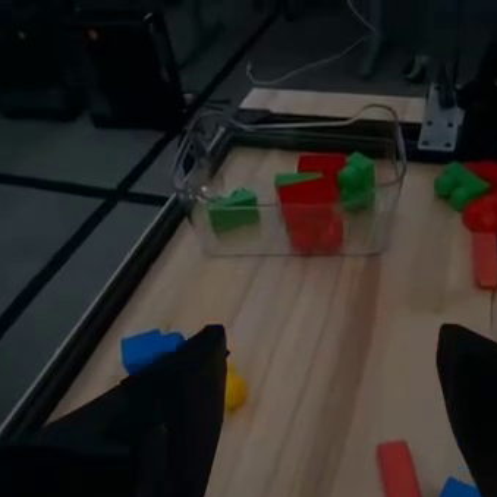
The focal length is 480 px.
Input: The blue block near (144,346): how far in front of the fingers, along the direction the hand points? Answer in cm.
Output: 30.3
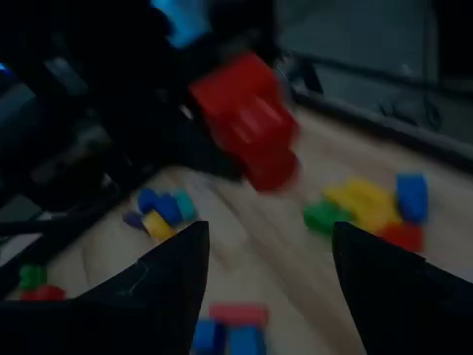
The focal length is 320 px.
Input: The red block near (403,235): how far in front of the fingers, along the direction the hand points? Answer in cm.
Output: 22.4
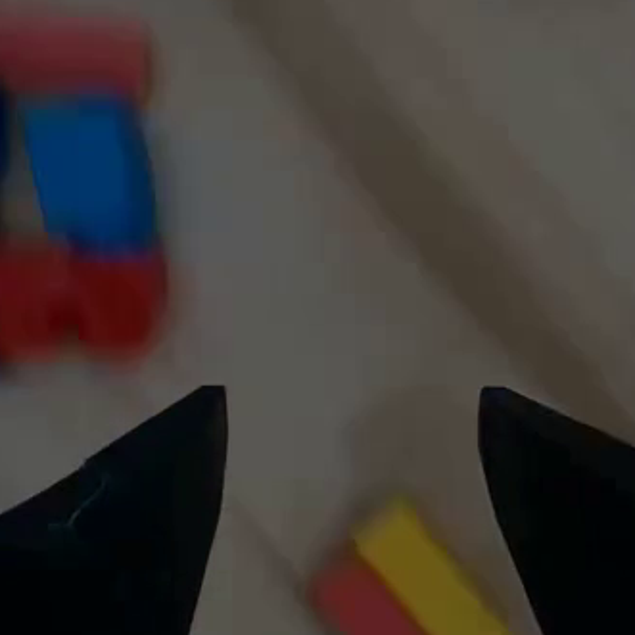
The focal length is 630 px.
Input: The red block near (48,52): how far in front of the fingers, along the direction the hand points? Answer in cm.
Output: 14.0
